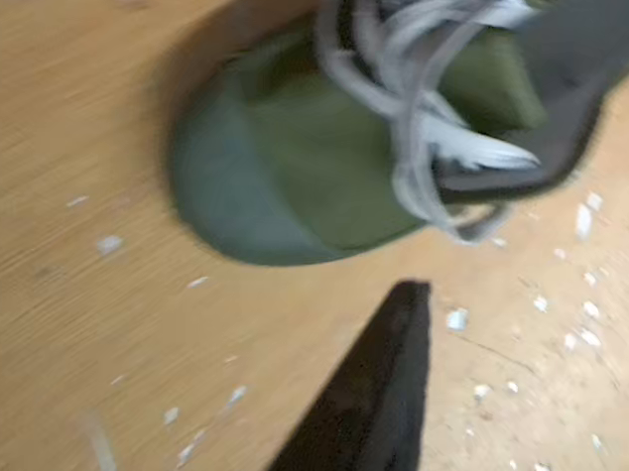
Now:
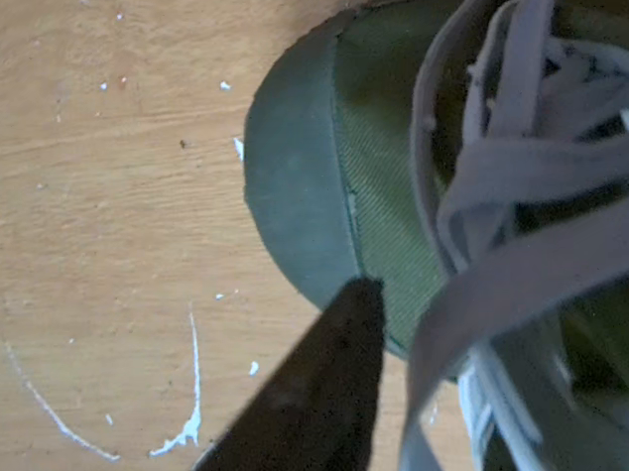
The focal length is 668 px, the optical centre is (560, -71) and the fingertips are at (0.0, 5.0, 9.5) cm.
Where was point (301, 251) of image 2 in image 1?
[237, 227]
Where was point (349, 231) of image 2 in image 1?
[276, 191]
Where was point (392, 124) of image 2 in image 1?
[299, 95]
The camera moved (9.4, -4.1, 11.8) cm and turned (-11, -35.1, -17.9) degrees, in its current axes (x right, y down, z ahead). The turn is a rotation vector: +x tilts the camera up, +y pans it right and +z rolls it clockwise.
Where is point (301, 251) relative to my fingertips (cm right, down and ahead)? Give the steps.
Same point in image 1: (237, 227)
Lens distortion: small
With the camera's turn undone = (237, 227) rotated by (11, 35.1, 17.9) degrees = (625, 24)
Parallax in x = 625 - 301 = 324 px
Pixels from centre = 625 - 560 = 65 px
Depth = (focal length * move right - pixels from centre * move ahead) / parallax = (668 * 9.4 - 65 * 11.8) / 324 = (6279.2 - 767) / 324 = 5512.2 / 324 = 17.0 cm
Right of the camera ~ -6.6 cm
Down from the camera ~ 7.7 cm
Offset = (right, down, depth) - fingertips = (-6.6, 7.7, 17.0) - (0.0, 5.0, 9.5) = (-6.6, 2.7, 7.5) cm
Would closing now pinch that exact spot? no
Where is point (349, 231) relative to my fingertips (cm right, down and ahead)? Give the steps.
Same point in image 1: (276, 191)
Lens distortion: small
With the camera's turn undone = (276, 191) rotated by (11, 35.1, 17.9) degrees = (661, 10)
Parallax in x = 661 - 349 = 312 px
Pixels from centre = 661 - 560 = 101 px
Depth = (focal length * move right - pixels from centre * move ahead) / parallax = (668 * 9.4 - 101 * 11.8) / 312 = (6279.2 - 1191.8) / 312 = 5087.4 / 312 = 16.3 cm
Right of the camera ~ -5.2 cm
Down from the camera ~ 6.9 cm
Offset = (right, down, depth) - fingertips = (-5.2, 6.9, 16.3) - (0.0, 5.0, 9.5) = (-5.2, 1.9, 6.8) cm
Would closing now pinch that exact spot? no
